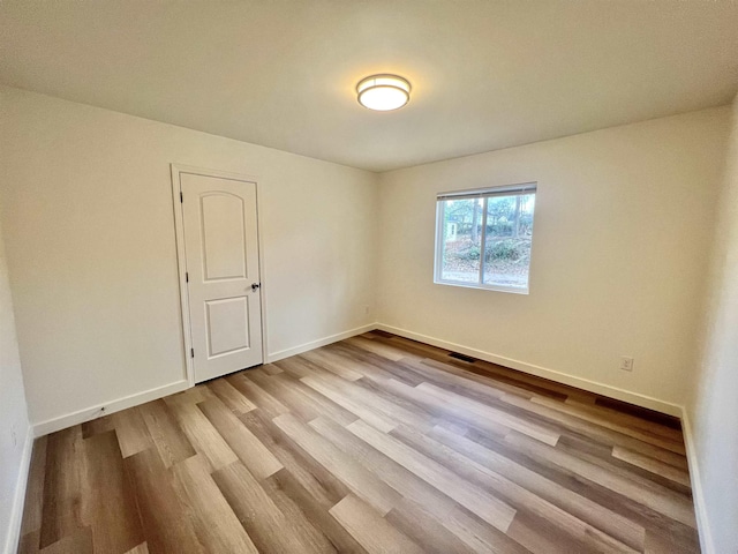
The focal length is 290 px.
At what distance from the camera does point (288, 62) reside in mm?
1630

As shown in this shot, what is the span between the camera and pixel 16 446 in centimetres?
165

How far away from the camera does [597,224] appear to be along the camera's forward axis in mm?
2609

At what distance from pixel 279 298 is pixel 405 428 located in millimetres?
2000

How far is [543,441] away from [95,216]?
367 cm

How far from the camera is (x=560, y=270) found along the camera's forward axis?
2840 mm

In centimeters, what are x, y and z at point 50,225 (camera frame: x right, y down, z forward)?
(-222, -36, 205)

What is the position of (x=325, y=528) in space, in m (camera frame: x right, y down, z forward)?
(-0.21, 1.24, 1.45)

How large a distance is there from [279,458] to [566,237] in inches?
119

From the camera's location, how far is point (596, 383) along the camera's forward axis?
107 inches

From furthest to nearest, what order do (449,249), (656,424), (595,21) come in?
(449,249), (656,424), (595,21)

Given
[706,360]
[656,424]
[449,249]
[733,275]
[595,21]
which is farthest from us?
[449,249]

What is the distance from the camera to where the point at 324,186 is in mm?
3727

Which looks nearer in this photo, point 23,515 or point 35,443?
point 23,515

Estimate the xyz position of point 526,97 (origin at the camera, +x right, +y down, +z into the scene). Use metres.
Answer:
(1.06, -1.21, 1.99)

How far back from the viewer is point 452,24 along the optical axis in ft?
4.38

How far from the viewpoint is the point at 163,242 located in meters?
2.55

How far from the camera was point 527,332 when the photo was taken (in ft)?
10.2

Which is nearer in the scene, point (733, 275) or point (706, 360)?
point (733, 275)

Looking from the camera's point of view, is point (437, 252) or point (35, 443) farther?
point (437, 252)

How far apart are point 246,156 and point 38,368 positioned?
2.34 meters

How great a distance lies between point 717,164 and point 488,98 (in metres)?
1.73

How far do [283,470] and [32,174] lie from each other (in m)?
2.55
